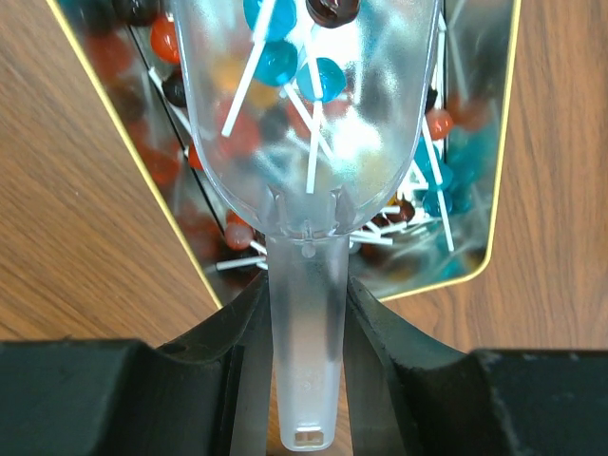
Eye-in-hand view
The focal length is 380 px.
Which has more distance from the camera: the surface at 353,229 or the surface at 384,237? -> surface at 384,237
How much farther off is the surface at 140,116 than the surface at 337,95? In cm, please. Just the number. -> 4
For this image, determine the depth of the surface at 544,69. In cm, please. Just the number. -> 16
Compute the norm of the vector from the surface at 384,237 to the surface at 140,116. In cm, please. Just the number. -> 12
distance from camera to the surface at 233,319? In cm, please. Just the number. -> 9
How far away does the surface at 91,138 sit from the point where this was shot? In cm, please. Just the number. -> 16
